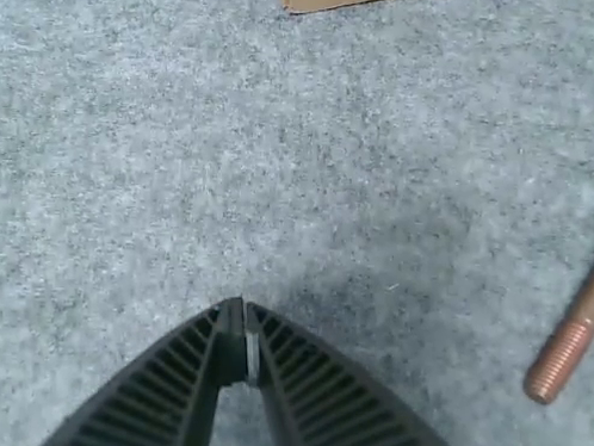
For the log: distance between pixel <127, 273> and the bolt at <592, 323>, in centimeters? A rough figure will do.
15 centimeters.

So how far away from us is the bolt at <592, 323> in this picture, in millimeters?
176 millimeters.

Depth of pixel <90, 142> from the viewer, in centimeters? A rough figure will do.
20 centimeters.

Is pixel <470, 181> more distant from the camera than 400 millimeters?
No.

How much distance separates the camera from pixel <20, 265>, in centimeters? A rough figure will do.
18 centimeters.

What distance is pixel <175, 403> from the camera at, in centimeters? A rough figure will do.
10 centimeters.

